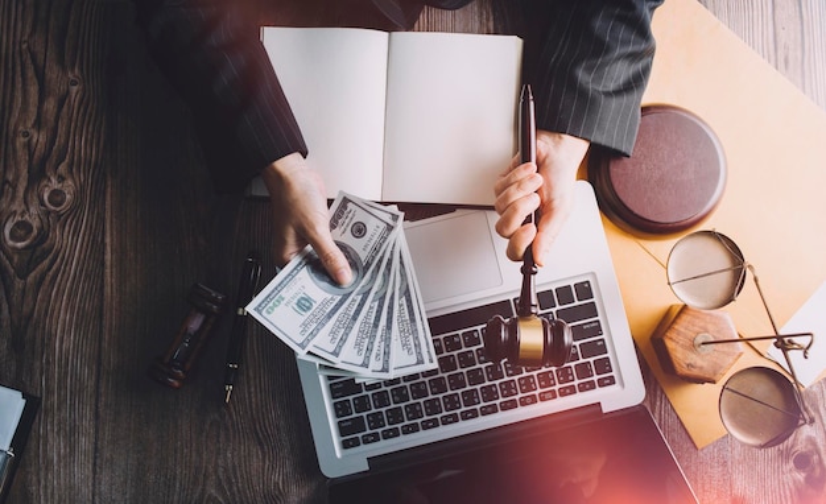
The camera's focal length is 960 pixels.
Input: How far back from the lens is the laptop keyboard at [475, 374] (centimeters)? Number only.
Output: 92.5
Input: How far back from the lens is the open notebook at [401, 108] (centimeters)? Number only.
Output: 93.4
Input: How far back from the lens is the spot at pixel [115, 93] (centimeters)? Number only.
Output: 99.1
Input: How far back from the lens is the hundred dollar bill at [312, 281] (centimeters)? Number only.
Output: 89.1
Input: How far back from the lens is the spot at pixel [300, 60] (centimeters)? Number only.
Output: 93.7
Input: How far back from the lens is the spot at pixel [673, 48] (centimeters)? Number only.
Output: 94.7
